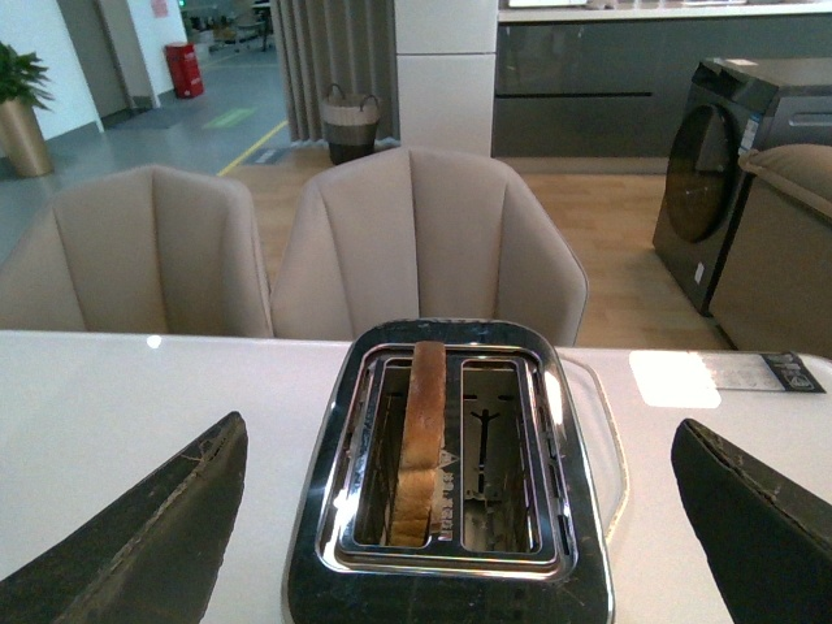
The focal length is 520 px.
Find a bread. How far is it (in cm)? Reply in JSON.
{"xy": [419, 436], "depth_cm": 25.5}
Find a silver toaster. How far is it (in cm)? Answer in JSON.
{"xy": [449, 469], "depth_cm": 27.8}
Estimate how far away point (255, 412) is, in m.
0.602
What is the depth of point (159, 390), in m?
0.640
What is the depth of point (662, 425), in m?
0.566
